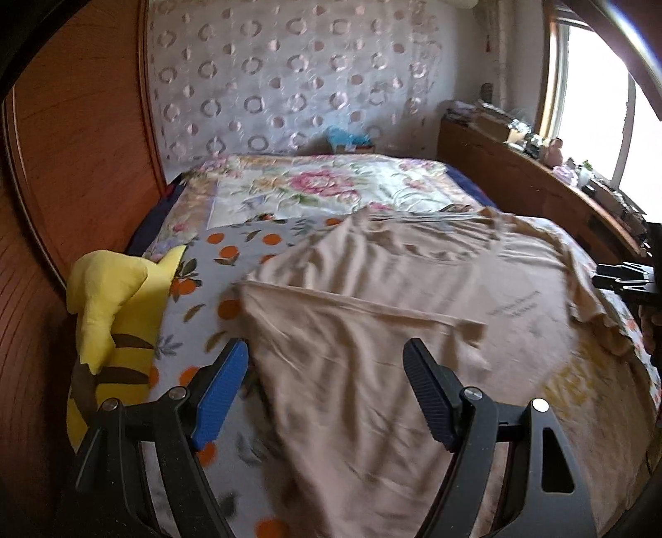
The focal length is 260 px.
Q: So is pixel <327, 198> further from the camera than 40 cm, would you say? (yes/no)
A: yes
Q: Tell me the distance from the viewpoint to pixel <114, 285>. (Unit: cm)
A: around 26.2 cm
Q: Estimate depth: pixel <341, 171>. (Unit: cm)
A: around 106.4 cm
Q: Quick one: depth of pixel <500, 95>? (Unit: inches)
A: around 50.8 in
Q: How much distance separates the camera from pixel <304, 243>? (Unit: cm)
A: around 25.2 cm
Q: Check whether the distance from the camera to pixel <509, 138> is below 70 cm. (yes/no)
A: no
